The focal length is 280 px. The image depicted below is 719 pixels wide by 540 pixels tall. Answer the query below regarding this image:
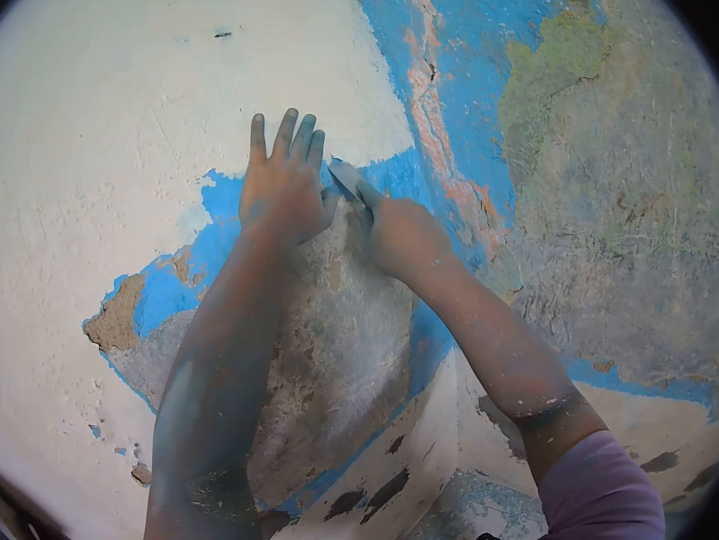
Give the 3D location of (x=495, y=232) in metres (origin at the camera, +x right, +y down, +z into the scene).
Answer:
(0.259, -0.071, 0.478)

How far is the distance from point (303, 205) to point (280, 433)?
293 millimetres

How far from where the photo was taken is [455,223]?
527 mm

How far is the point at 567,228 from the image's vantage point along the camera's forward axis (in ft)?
1.211

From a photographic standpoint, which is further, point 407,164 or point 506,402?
point 407,164

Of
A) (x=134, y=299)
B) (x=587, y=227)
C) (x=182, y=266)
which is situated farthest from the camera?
(x=587, y=227)

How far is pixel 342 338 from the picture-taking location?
393mm

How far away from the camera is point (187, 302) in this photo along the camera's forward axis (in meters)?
0.225

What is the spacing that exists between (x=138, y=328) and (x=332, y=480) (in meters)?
0.435

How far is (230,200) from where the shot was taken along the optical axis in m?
0.252

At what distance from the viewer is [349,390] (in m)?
0.417

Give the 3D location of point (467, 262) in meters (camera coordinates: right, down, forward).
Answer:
(0.231, -0.017, 0.557)

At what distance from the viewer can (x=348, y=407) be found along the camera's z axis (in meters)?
0.419

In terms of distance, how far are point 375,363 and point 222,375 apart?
33.6 centimetres

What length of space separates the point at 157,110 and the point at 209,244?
14.9 centimetres

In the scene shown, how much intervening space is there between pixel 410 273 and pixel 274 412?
0.793ft

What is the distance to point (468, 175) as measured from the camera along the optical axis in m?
0.452

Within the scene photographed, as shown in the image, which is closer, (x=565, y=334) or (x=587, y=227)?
(x=587, y=227)

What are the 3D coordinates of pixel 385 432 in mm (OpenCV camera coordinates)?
(62, 346, 518)

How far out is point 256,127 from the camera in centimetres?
25.5

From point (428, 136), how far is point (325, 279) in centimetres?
32.9

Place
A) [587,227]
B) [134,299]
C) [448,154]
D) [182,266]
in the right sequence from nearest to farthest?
[134,299] < [182,266] < [587,227] < [448,154]

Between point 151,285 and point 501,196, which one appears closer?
point 151,285
